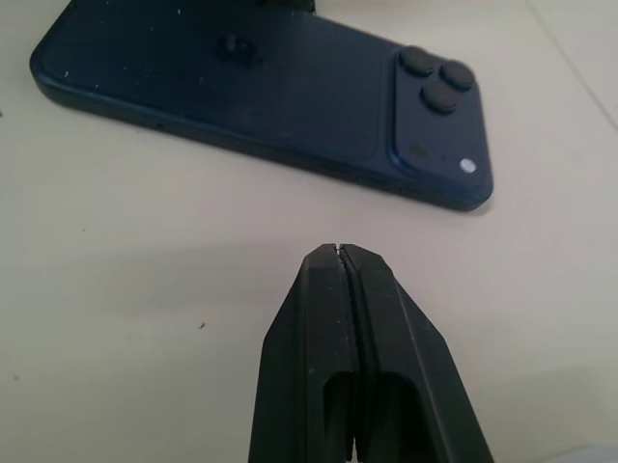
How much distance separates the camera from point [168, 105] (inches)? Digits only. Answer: 5.1
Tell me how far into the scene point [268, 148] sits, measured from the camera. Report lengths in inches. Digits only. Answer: 5.3
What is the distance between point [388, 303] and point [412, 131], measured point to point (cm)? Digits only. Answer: 10.8
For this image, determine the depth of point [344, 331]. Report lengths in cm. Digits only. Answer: 6.3
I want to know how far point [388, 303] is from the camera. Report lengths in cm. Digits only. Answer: 6.7
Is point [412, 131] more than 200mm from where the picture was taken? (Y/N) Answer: N
